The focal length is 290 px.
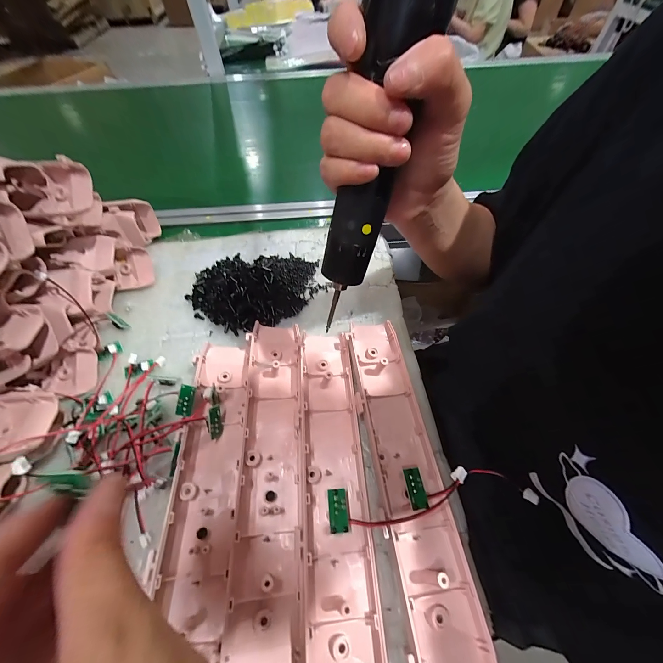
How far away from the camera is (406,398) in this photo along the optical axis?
0.926 feet

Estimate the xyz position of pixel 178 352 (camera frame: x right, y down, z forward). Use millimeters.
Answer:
(-173, 24, 327)

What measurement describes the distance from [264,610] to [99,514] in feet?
0.535

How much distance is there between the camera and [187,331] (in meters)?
0.343

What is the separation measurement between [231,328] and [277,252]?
136mm

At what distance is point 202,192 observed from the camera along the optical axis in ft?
3.898

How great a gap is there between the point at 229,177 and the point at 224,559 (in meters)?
1.252

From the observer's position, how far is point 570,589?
0.200 meters

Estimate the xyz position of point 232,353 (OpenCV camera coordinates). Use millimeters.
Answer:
(-108, 24, 315)

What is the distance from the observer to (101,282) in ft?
1.163

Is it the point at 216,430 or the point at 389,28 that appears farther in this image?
the point at 216,430

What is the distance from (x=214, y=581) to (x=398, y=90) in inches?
13.00

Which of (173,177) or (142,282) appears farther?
(173,177)

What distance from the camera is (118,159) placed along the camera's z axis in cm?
101.4

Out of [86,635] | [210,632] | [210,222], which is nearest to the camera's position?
[86,635]

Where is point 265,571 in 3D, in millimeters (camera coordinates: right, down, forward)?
(-49, 180, 216)

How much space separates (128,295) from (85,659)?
38.0 cm

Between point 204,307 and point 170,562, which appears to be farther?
point 204,307

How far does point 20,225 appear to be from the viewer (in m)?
0.253

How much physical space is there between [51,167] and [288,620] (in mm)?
465

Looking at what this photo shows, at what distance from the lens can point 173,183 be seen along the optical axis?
1.135 metres

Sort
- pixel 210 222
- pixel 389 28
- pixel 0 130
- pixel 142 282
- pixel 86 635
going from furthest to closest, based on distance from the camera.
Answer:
pixel 0 130 > pixel 210 222 > pixel 142 282 > pixel 389 28 > pixel 86 635

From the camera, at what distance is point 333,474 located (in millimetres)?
251
